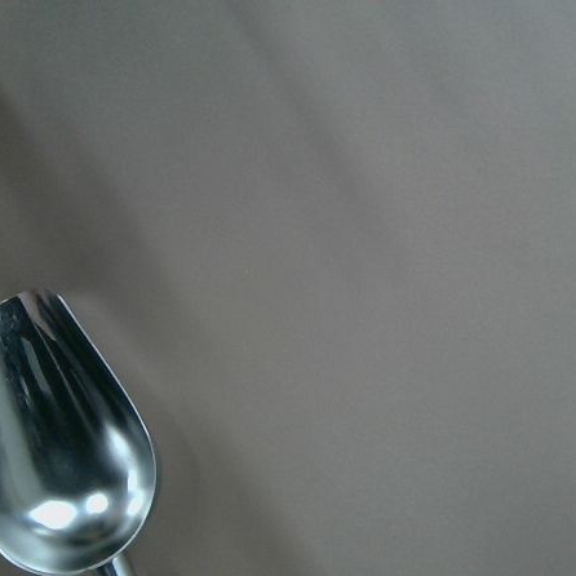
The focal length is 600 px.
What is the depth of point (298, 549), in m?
0.350
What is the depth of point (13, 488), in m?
0.296
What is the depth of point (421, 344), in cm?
34.0
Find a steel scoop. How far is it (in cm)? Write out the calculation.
Position in the image: (56, 446)
Opposite edges: (21, 294), (83, 570)
Apparent size = √((83 − 21)² + (570 − 294)²) = 283 px
Actual size ≈ 14.6 cm
Depth = focal length × actual size / apparent size = 600 × 14.6 / 283 = 31.0 cm
